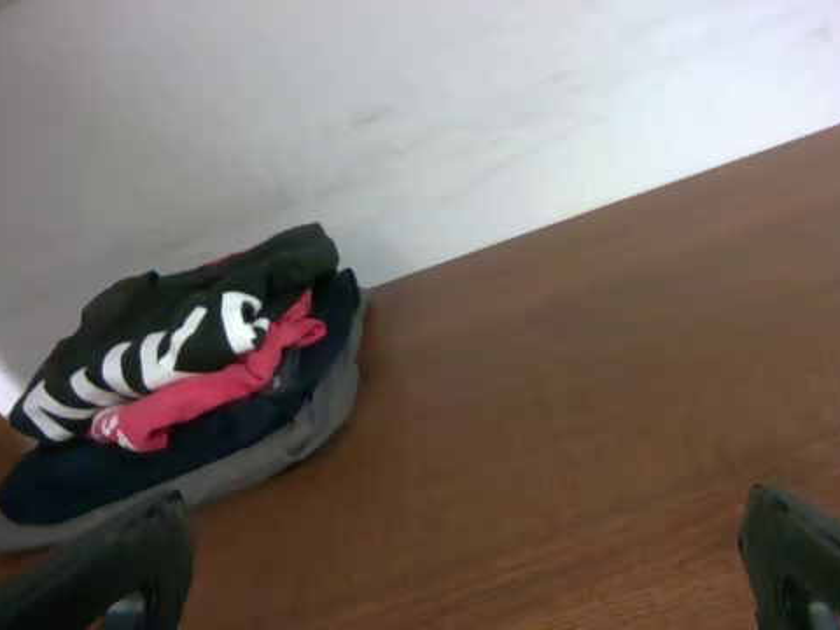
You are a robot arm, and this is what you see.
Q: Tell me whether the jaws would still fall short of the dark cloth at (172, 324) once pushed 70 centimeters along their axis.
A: no
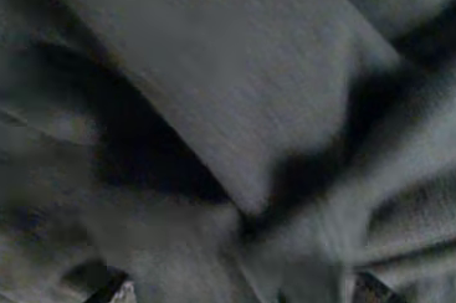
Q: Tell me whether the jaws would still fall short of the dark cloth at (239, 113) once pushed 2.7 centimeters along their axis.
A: no
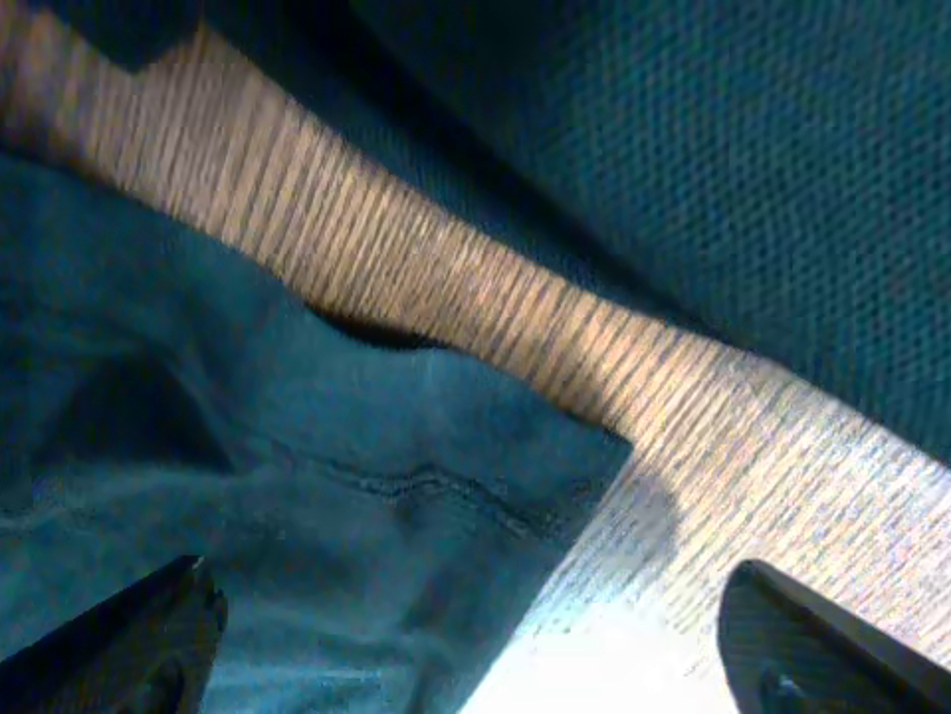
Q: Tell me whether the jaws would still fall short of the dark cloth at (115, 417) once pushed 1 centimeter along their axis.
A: yes
